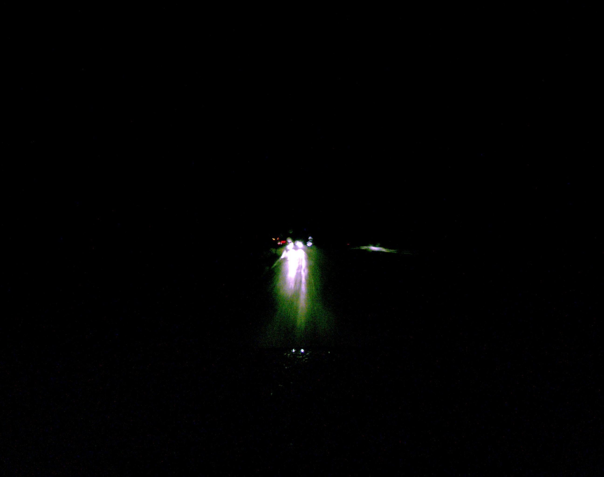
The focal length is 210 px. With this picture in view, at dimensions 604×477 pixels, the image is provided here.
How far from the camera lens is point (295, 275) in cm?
988

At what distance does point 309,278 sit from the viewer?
9.07 meters

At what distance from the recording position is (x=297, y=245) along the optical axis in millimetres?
36828

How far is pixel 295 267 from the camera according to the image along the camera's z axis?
12.9 m

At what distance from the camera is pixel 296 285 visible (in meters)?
7.69

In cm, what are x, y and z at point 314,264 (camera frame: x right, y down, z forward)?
(75, 151, 1383)

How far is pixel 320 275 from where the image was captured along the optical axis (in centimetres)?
960

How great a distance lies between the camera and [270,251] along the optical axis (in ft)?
74.8

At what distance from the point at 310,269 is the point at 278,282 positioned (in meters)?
3.41

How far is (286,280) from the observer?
8.76m

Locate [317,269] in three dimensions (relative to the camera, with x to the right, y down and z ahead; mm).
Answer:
(757, 1544, 11645)

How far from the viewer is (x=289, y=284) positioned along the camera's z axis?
314 inches

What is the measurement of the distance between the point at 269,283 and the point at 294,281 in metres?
0.99

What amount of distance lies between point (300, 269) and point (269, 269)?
163cm

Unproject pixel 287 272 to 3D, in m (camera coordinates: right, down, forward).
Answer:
(-0.84, 1.62, 11.01)
